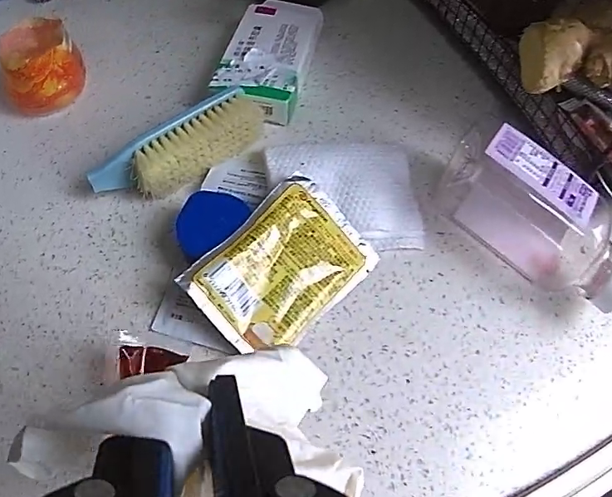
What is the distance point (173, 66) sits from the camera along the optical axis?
370 millimetres

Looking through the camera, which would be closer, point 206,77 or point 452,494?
point 452,494

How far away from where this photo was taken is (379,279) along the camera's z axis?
29.1 cm

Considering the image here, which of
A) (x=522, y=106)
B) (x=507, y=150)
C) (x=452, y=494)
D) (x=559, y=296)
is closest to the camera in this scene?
(x=452, y=494)

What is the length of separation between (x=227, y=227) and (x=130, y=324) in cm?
7.6

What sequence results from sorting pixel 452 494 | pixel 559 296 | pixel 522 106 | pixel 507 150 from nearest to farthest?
1. pixel 452 494
2. pixel 507 150
3. pixel 559 296
4. pixel 522 106

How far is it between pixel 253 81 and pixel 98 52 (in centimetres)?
15.2

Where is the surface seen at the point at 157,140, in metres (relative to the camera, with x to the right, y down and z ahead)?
(-0.087, -0.065, 0.289)

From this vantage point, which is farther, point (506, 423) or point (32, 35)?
point (32, 35)

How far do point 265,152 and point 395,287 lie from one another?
0.116 metres

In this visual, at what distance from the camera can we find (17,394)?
23.5 cm

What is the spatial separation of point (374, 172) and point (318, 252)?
0.232 feet

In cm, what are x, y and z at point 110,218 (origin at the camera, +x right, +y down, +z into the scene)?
(-12.0, -1.9, 29.6)

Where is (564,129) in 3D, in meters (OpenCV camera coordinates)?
(0.181, -0.079, 0.309)

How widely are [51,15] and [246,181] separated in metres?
0.290

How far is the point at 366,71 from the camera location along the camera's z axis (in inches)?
15.00

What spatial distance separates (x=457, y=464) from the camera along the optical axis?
9.54 inches

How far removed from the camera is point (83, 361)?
24.9cm

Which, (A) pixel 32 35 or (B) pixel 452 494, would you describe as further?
(A) pixel 32 35

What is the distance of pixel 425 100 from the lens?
37.1 cm

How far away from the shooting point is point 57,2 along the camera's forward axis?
0.417m

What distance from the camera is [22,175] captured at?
0.307m

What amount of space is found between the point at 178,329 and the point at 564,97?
0.950 ft
